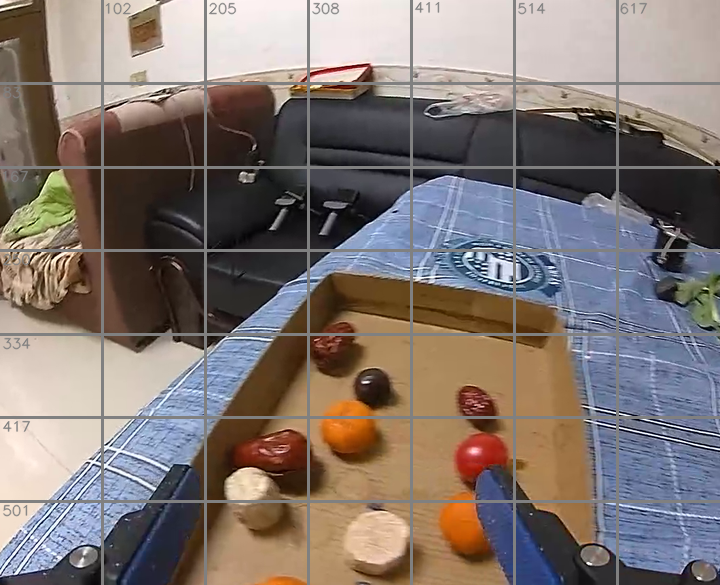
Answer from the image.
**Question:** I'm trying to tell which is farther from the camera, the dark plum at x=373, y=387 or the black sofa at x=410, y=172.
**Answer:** black sofa

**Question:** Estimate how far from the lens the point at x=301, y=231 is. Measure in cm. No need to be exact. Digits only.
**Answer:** 142

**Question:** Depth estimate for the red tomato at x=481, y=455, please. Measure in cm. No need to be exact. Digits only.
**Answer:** 21

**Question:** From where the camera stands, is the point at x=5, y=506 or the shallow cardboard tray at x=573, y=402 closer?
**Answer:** shallow cardboard tray at x=573, y=402

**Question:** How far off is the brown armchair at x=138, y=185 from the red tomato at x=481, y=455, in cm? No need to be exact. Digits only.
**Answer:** 143

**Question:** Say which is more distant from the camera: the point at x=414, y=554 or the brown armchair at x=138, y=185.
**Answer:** brown armchair at x=138, y=185

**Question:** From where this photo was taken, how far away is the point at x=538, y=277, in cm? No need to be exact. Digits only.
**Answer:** 45

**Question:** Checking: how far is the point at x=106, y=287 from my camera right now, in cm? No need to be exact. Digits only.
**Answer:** 134

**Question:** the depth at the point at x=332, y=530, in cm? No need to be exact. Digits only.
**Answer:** 19

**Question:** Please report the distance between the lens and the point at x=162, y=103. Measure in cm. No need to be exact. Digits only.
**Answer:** 127

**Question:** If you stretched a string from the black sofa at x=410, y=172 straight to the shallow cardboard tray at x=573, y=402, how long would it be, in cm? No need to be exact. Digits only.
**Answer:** 130

